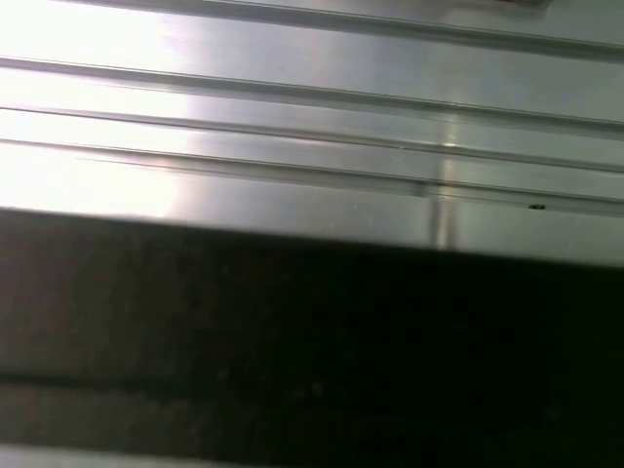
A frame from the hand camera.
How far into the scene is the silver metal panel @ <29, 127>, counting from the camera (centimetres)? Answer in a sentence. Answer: The depth is 19.4cm.
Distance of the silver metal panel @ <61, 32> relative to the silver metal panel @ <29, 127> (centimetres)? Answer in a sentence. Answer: My estimate is 5.0cm.
